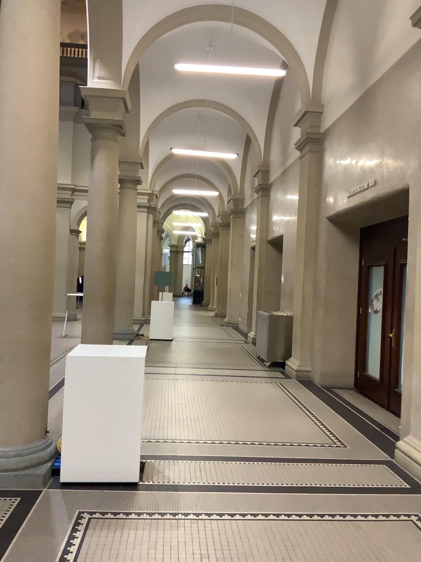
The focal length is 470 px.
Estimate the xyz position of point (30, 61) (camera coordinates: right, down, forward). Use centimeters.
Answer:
(-140, -166, 365)

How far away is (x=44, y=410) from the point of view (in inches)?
151

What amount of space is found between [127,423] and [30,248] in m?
1.56

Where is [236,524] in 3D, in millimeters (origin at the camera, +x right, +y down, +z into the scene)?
(181, 1665, 3121)

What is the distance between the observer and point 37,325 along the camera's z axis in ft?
12.3

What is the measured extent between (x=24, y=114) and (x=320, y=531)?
3700mm

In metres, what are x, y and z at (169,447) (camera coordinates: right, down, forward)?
(-0.38, 1.62, 4.39)

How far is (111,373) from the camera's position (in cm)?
365

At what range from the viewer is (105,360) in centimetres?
368

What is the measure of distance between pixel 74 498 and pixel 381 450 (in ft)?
9.76

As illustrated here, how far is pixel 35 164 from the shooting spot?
3.69 meters

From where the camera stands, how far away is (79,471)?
3.58 m

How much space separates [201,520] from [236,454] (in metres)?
1.19

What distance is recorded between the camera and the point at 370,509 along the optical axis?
3393mm

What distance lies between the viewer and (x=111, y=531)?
117 inches

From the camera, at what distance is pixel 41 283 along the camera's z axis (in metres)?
3.76
